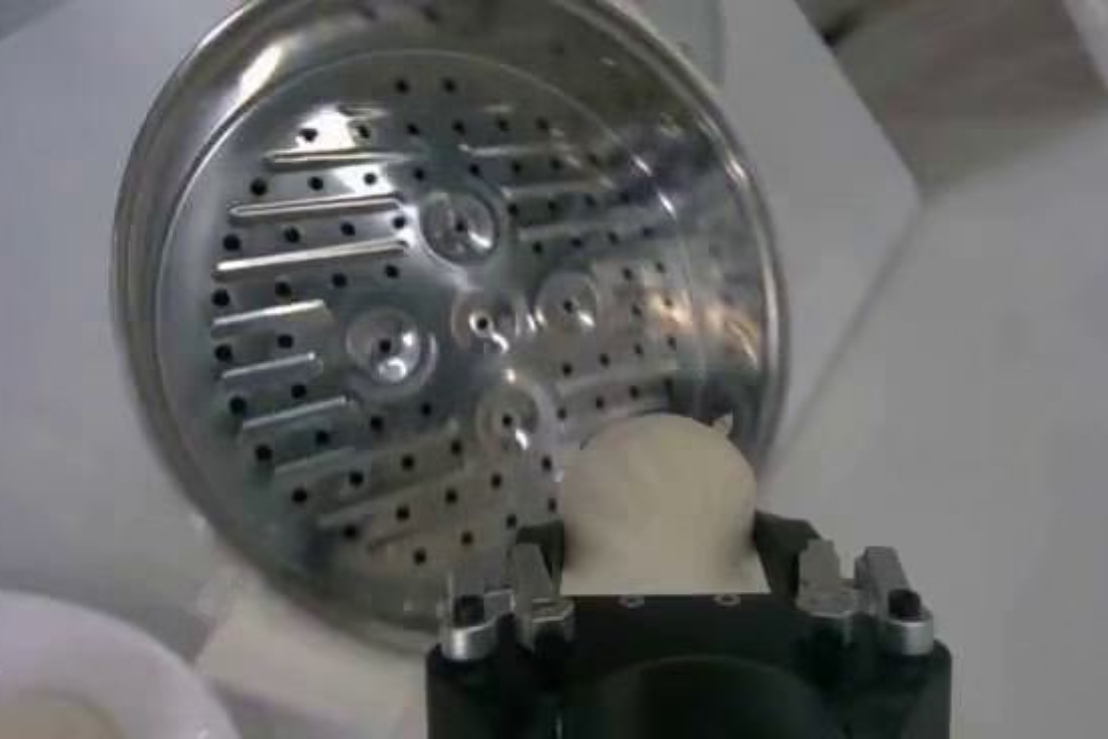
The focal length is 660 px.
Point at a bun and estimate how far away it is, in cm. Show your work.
Pixel: (659, 493)
Opposite edges: (563, 504), (755, 504)
Size in pixels = 755 - 563 = 192 px
True size ≈ 6.6 cm
Depth = focal length · true size / size in pixels = 660 · 6.6 / 192 = 22.7 cm
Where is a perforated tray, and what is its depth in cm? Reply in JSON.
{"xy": [418, 342], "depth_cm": 32.5}
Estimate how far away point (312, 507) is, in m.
0.297
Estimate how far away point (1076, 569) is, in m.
0.386
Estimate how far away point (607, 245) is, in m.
0.374
